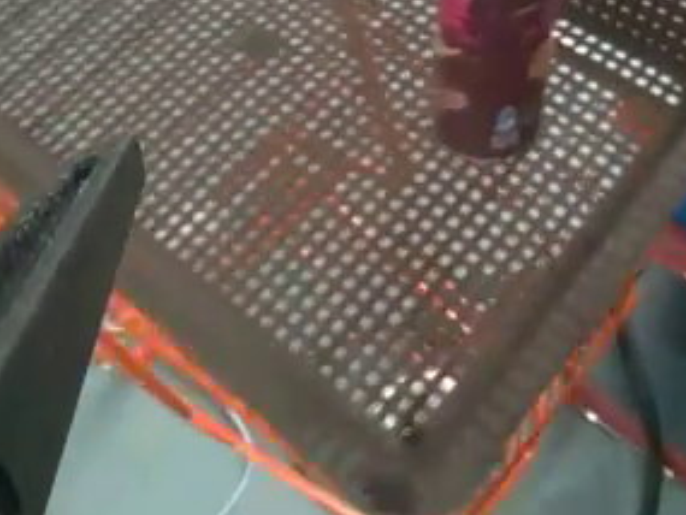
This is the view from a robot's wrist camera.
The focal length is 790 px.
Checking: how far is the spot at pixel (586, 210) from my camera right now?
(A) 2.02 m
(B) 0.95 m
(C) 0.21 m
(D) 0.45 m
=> (D)
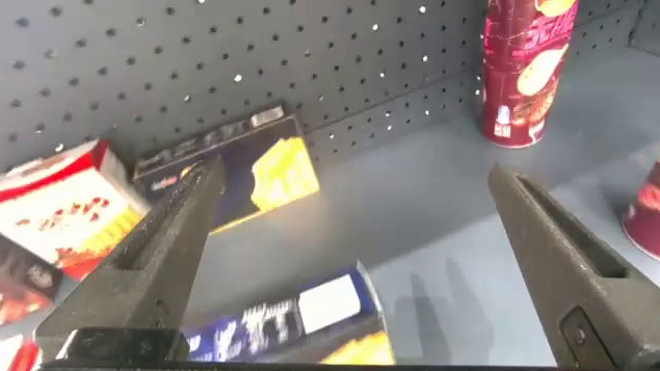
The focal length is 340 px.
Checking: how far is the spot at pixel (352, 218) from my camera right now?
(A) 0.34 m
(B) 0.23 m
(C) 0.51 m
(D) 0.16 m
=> (A)
